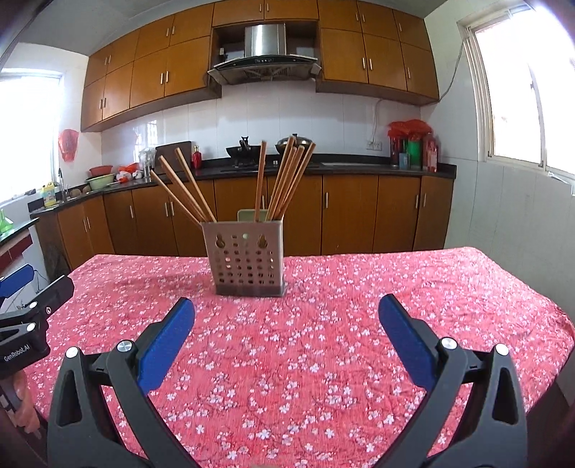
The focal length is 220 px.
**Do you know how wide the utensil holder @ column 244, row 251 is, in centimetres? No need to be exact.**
Maybe 13 cm.

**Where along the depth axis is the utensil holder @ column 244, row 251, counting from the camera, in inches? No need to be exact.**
Somewhere near 14 in.

